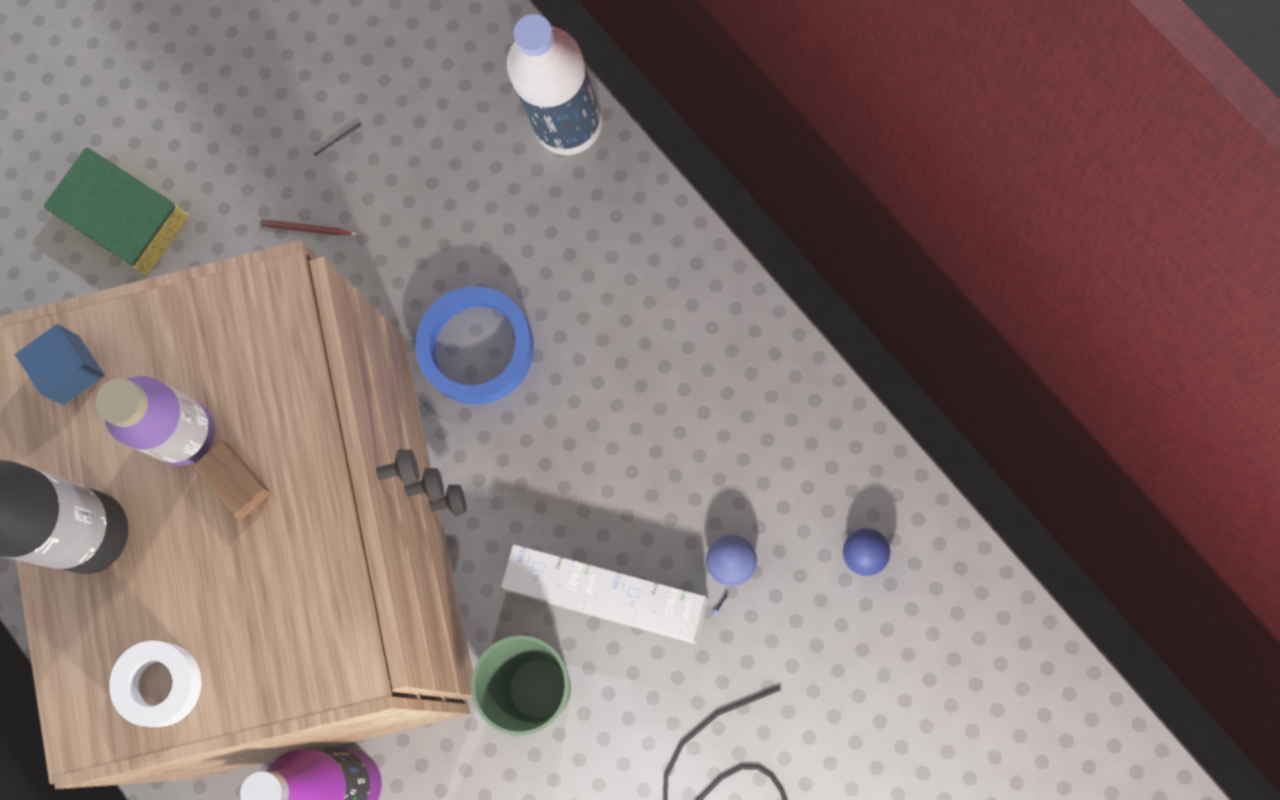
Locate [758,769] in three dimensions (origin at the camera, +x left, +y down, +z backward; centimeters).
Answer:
(-9.8, 30.5, -140.5)

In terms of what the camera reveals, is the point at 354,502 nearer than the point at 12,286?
Yes

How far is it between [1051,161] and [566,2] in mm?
1186

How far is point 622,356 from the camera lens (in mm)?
1488

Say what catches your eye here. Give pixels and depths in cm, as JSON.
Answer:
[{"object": "ball", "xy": [866, 552], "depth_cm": 139.5}]

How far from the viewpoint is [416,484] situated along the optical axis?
1.338 metres

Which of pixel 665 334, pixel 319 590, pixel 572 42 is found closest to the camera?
pixel 319 590

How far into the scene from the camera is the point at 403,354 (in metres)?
1.475

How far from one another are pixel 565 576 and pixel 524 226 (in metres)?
0.324

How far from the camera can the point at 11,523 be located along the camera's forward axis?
41.74 inches

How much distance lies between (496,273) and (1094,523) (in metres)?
0.712

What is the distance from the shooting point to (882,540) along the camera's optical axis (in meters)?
1.402

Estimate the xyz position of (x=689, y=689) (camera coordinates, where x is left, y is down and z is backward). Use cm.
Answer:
(-4.1, 24.2, -142.7)

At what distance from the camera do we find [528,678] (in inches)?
56.60

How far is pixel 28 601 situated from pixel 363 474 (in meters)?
0.254

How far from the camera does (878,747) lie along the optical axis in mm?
1402

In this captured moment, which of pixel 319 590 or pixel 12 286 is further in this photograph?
pixel 12 286

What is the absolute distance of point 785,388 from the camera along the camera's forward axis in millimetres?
1468
